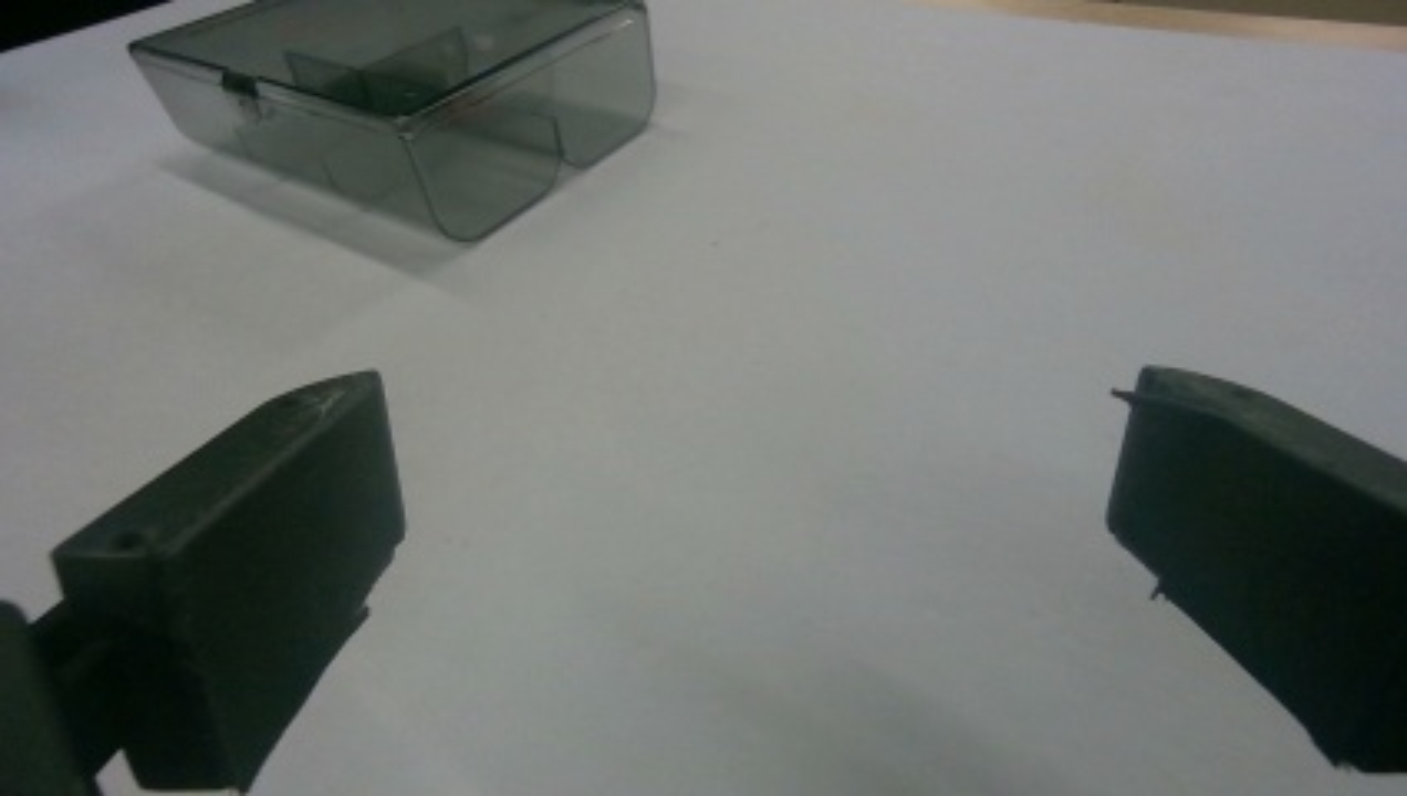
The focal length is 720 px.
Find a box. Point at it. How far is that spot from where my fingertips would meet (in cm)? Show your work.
Where the fingertips would meet: pixel (759, 439), depth ≈ 11.2 cm
Box: pixel (423, 104), depth ≈ 22.1 cm
Ahead = object depth - fingertip depth = 22.1 - 11.2 = 10.9 cm
Right of the fingertips ≈ -9.5 cm
Down from the fingertips ≈ -9.7 cm
Total distance = √(ahead² + right² + down²) = √(10.9² + (-9.5)² + (-9.7)²) = 17.4 cm
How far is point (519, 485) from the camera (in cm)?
17.4
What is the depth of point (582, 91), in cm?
27.1
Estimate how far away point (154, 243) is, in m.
0.278
